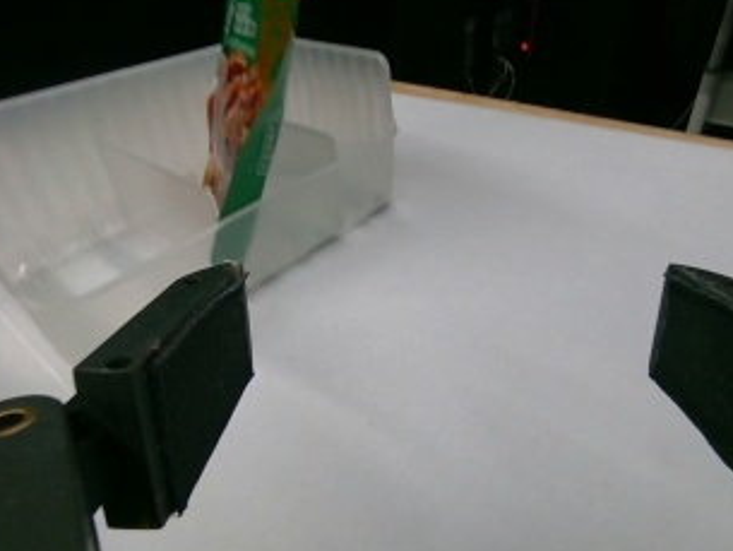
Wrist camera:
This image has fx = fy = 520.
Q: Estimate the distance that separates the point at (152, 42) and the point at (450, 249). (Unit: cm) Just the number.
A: 118.5
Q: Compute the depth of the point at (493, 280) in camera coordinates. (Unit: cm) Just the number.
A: 27.8
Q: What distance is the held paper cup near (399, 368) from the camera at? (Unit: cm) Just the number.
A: can't see any held paper cup
